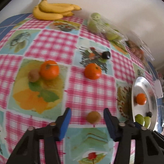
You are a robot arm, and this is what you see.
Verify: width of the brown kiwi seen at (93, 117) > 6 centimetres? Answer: No.
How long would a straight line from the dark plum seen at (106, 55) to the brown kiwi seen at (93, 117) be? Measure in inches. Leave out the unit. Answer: 6.8
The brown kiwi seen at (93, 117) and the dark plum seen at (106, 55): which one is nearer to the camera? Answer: brown kiwi
